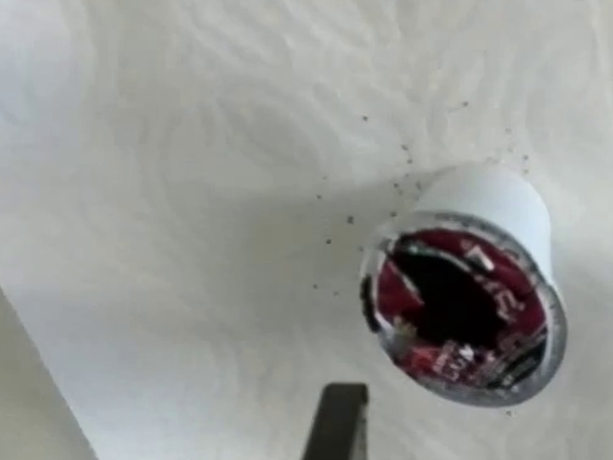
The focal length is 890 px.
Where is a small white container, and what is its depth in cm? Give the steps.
Pixel: (463, 305)
Opposite edges: (363, 305), (553, 275)
Size in pixels = sqrt((553 - 363)^2 + (305 - 275)^2) = 192 px
Actual size ≈ 4.4 cm
Distance = focal length * actual size / size in pixels = 890 * 4.4 / 192 = 20.4 cm
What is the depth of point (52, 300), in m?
0.271
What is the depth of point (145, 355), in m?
0.282
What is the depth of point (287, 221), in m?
0.247
